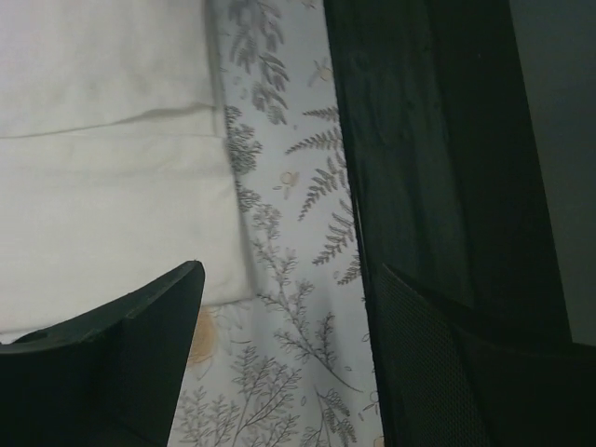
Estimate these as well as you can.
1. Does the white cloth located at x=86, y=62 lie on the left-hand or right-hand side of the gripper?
Left
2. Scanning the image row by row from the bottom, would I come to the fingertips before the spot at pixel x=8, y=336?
No
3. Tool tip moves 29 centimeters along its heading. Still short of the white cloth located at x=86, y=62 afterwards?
No
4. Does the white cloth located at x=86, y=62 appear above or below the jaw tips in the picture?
Above
